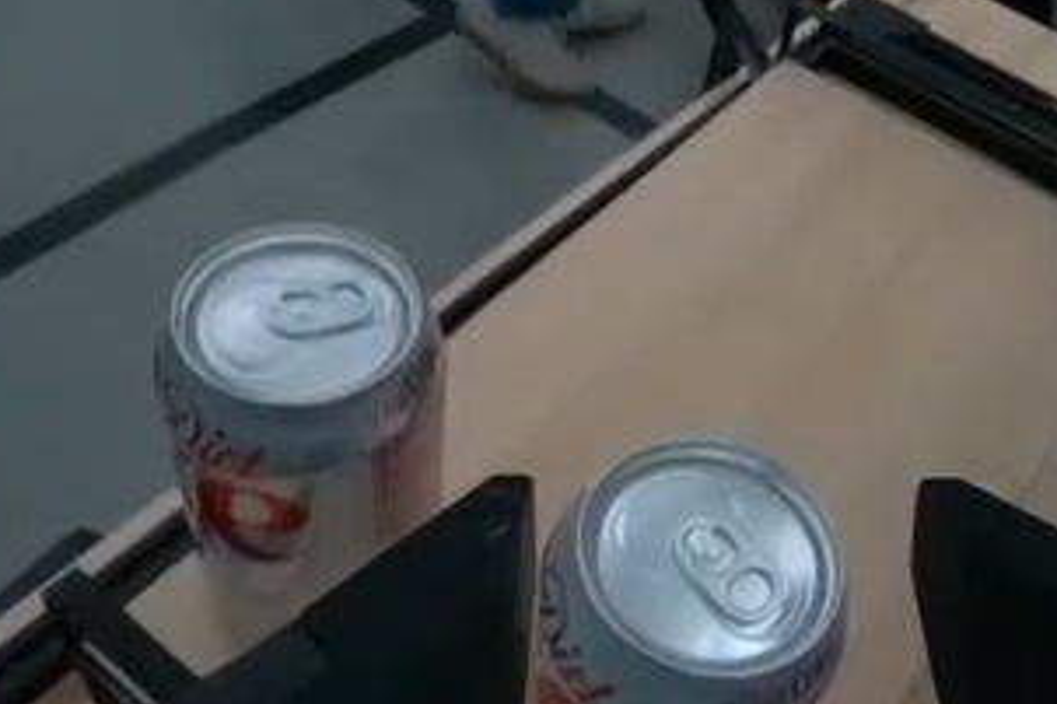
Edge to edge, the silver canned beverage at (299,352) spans 6.1 cm.
